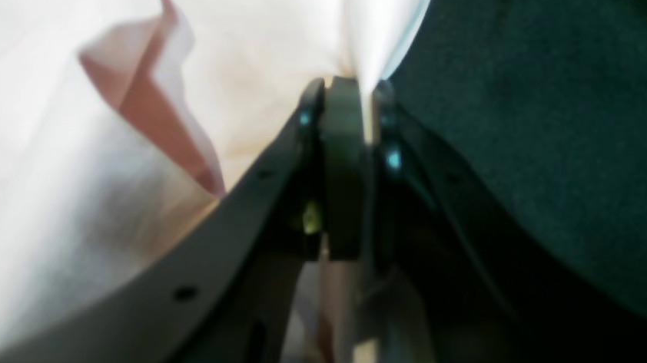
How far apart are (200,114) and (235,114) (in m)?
0.010

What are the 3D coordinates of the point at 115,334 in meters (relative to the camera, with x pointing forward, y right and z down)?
(0.055, -0.025, 0.018)

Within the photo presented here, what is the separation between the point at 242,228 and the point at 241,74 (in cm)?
6.9

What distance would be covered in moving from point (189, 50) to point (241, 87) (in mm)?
19

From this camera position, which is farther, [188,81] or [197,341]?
[188,81]

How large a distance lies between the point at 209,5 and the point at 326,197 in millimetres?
72

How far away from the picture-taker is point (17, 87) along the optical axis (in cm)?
12.8

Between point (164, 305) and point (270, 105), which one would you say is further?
point (270, 105)

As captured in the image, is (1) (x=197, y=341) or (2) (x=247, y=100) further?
(2) (x=247, y=100)

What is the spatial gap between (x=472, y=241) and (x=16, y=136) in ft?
0.430

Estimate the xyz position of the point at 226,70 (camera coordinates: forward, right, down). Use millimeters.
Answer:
(127, -29, -33)

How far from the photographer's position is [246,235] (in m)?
0.071

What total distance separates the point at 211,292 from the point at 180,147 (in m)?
0.077

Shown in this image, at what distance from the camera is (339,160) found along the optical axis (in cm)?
9.4

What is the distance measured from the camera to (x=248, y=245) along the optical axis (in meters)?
0.069

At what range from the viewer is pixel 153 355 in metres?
0.051

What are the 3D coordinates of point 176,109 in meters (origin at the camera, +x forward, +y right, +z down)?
(0.128, -0.043, -0.022)

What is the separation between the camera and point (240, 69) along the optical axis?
0.417 ft

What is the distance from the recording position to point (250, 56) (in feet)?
0.414

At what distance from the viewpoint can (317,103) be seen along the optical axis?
103 mm

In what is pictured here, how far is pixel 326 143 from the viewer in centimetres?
9.5
